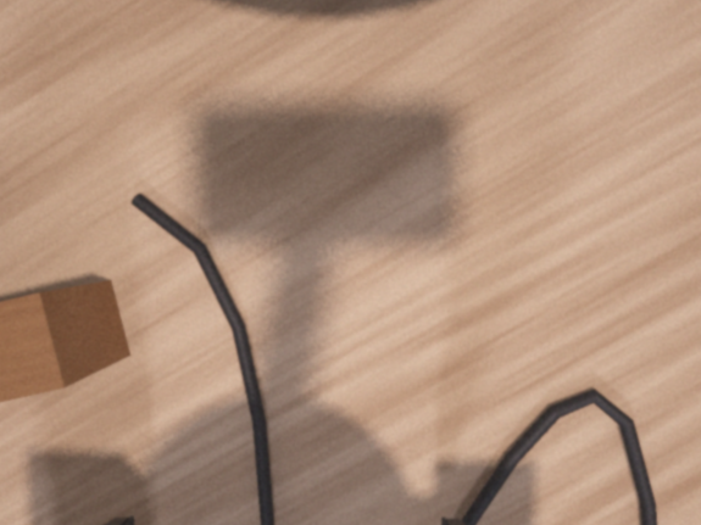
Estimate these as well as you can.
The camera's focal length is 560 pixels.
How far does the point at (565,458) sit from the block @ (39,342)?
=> Around 5.4 inches
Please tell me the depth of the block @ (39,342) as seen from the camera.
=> Around 5.0 inches
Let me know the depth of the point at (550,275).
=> Around 6.0 inches
